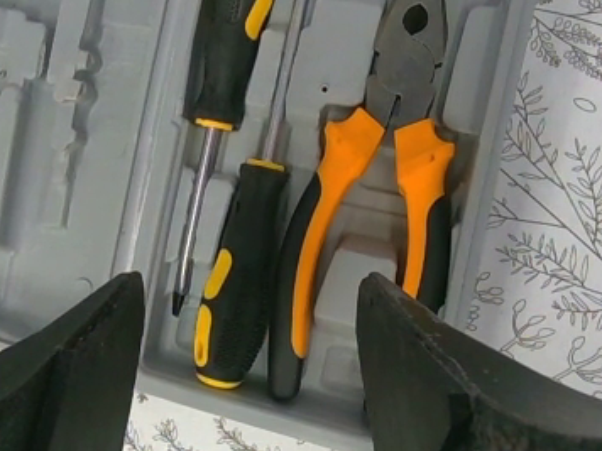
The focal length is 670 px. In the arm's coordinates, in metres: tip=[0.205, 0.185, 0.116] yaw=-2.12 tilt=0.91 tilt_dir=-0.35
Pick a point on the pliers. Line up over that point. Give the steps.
Pliers: pixel (401, 105)
Where the gripper would land: (310, 263)
Gap right in the image ≈ 0.031 m
Gap up in the image ≈ 0.055 m
Image right, in the arm's axes = (cos(yaw), sin(yaw)) = (cos(-2.12), sin(-2.12)) = (-0.522, -0.853)
Image up, in the arm's axes = (-sin(yaw), cos(yaw)) = (0.853, -0.522)
Move = gap right × image right + gap up × image up = 0.031 × (-0.522, -0.853) + 0.055 × (0.853, -0.522) = (0.031, -0.055) m
Goal = tip + move = (0.205, 0.185) + (0.031, -0.055) = (0.236, 0.130) m
Distance to move = √(0.031² + (-0.055)²) = 0.063 m
Lined up already (within 0.02 m)? 0.063 ≥ 0.02, so no
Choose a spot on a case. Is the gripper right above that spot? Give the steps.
Case: pixel (32, 152)
Where the gripper would land: (310, 263)
Gap right in the image ≈ -0.118 m
Gap up in the image ≈ 0.043 m
Image right, in the arm's axes = (cos(yaw), sin(yaw)) = (cos(-2.12), sin(-2.12)) = (-0.522, -0.853)
Image up, in the arm's axes = (-sin(yaw), cos(yaw)) = (0.853, -0.522)
Move = gap right × image right + gap up × image up = -0.118 × (-0.522, -0.853) + 0.043 × (0.853, -0.522) = (0.098, 0.078) m
Goal = tip + move = (0.205, 0.185) + (0.098, 0.078) = (0.303, 0.263) m
Distance to move = √(0.098² + 0.078²) = 0.125 m
Lined up (within 0.02 m)? 0.125 ≥ 0.02, so no
